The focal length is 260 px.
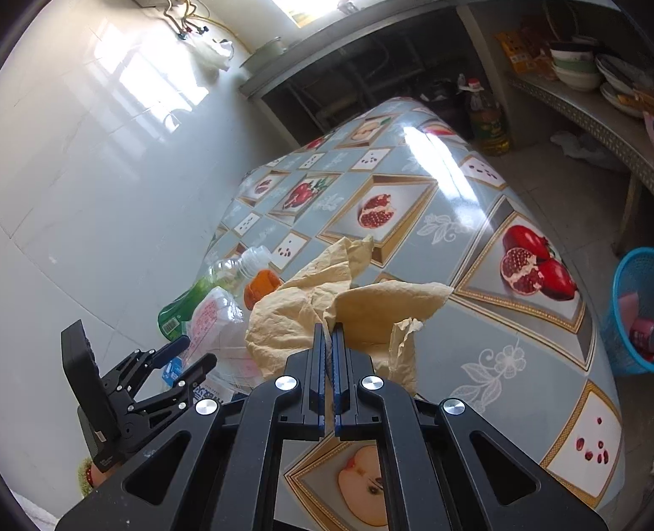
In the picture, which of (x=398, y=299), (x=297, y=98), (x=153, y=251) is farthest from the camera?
(x=297, y=98)

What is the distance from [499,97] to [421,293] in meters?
1.08

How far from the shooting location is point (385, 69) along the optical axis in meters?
1.05

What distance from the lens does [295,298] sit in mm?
143

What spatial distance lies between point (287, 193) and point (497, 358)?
1.571ft

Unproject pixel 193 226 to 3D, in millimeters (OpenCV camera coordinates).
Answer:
(-345, -101, 603)

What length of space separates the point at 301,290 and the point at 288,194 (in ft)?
1.33

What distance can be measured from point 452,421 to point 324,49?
121.6 centimetres

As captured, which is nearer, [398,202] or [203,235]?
[398,202]

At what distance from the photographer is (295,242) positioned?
15.03 inches

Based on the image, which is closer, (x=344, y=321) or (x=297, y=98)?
(x=344, y=321)

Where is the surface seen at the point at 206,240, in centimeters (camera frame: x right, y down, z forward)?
(-31.8, -6.7, 63.0)

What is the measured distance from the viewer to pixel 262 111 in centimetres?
106.1

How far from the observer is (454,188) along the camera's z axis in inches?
9.98

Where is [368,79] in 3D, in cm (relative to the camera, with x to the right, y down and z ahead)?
(21.6, -100.5, 112.5)

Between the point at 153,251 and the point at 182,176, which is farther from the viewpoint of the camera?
the point at 182,176

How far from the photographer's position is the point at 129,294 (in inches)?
16.11

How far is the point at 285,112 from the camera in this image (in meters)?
1.19

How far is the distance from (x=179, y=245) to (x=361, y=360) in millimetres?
595

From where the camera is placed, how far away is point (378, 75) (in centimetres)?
109.6

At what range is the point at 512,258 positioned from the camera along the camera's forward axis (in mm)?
167

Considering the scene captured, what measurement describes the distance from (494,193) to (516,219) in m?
0.04

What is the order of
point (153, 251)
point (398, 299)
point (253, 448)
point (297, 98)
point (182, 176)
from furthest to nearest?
point (297, 98) > point (182, 176) > point (153, 251) > point (398, 299) > point (253, 448)
